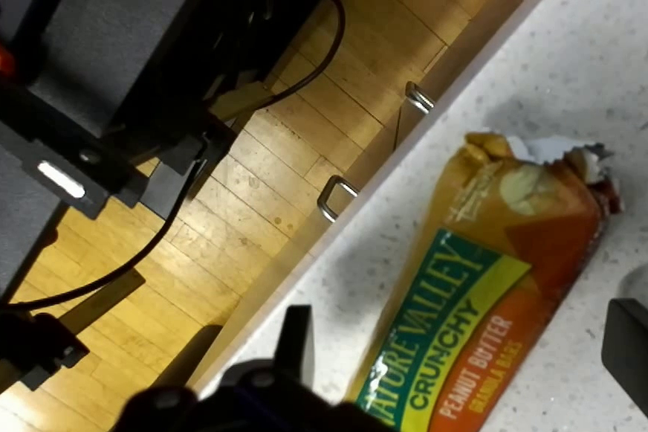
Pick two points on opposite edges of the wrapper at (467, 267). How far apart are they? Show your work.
Real size ≈ 4.0 cm
Endpoints: (417, 236), (550, 319)
Size in the image = √((550 − 417)² + (319 − 236)²) = 157 px
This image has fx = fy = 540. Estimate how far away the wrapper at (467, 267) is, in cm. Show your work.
Depth = focal length × real size / size in the image = 540 × 4.0 / 157 = 13.8 cm
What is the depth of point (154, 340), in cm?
123.1
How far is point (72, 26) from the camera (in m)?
0.227
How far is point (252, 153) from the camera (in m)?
1.052
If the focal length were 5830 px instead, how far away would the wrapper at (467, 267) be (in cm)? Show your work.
Depth = focal length × real size / size in the image = 5830 × 4.0 / 157 = 148.5 cm
